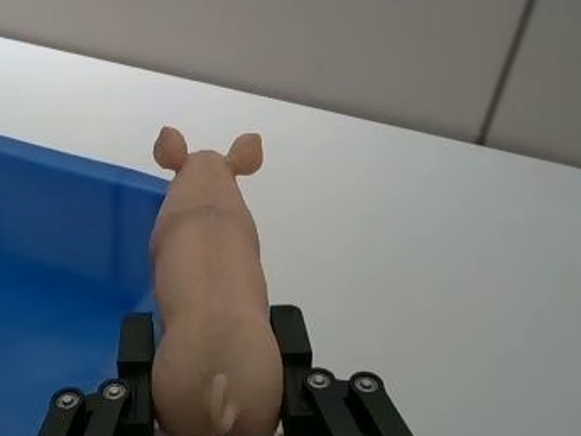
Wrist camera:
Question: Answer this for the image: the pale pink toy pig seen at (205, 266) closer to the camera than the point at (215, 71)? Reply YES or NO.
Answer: YES

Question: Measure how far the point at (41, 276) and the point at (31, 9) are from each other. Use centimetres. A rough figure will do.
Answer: Straight line: 33 centimetres.

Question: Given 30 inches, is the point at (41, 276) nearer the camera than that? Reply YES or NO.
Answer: YES

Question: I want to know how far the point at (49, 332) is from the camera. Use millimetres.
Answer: Close to 322 millimetres.

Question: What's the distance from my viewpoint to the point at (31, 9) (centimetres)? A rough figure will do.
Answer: It's about 57 centimetres away.

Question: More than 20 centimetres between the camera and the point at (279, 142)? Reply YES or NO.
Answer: YES

